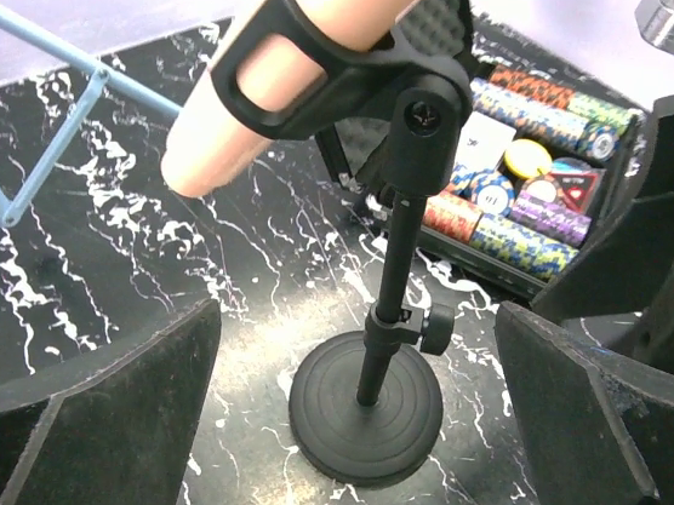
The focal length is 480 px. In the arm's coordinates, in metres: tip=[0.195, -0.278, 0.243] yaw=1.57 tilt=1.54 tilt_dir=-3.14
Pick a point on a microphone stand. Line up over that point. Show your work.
Microphone stand: at (367, 434)
Where the gripper would land: (332, 485)
Error right in the picture ~ 0.024 m
Error up in the picture ~ 0.034 m
Picture right, in the arm's axes = (cos(yaw), sin(yaw)) = (cos(1.57), sin(1.57)) = (0.001, 1.000)
Picture up, in the arm's axes = (-sin(yaw), cos(yaw)) = (-1.000, 0.001)
Move = error right * picture right + error up * picture up = 0.024 * (0.001, 1.000) + 0.034 * (-1.000, 0.001) = (-0.034, 0.024) m
New position = tip + move = (0.195, -0.278) + (-0.034, 0.024) = (0.161, -0.254) m
Distance to move = sqrt((-0.034)**2 + 0.024**2) = 0.042 m
Lined up before the move (within 0.02 m)? 0.042 >= 0.02, so no
